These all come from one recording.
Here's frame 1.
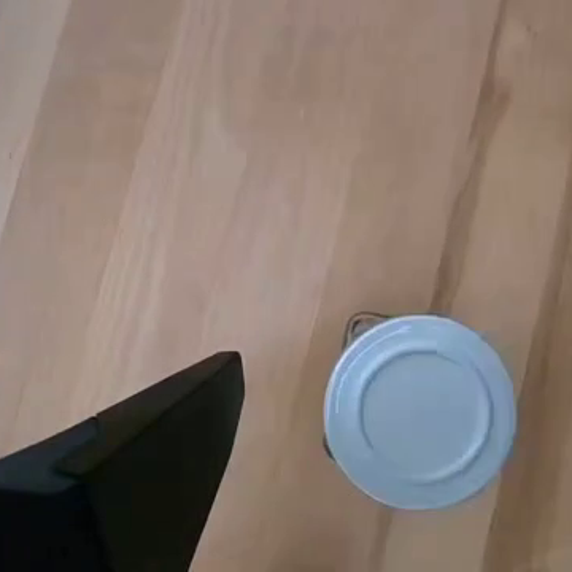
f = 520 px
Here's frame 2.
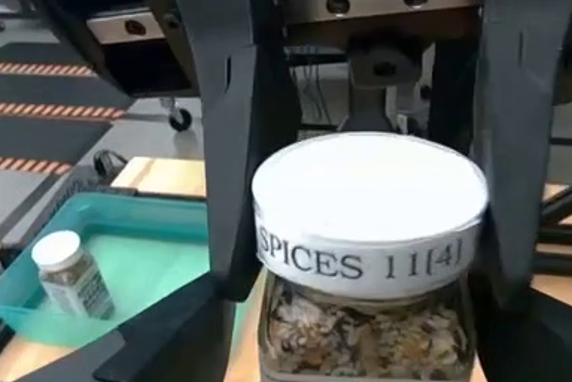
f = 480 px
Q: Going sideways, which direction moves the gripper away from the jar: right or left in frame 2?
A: Right
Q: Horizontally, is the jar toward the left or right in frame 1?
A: Right
